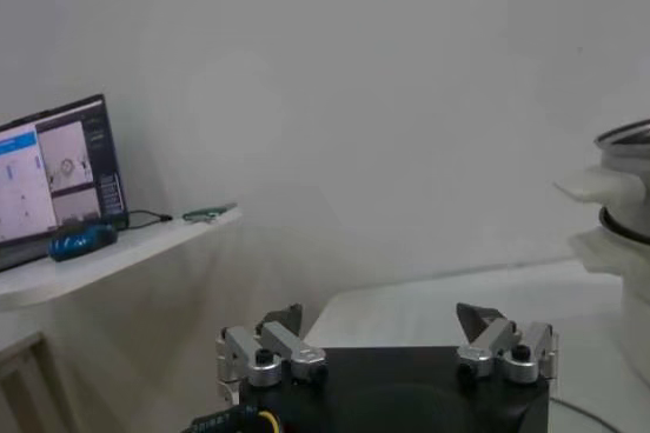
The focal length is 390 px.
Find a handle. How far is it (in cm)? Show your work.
Pixel: (607, 187)
Edge pixels: (563, 179), (646, 195)
Size in pixels = √((646 - 563)² + (195 - 179)²) = 85 px
Physical size ≈ 6.3 cm
Distance from the camera = focal length · physical size / size in pixels = 390 · 6.3 / 85 = 28.9 cm
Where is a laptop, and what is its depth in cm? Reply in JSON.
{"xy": [48, 167], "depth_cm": 78.6}
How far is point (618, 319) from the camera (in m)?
0.446
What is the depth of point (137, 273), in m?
0.897
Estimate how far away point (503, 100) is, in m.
0.615
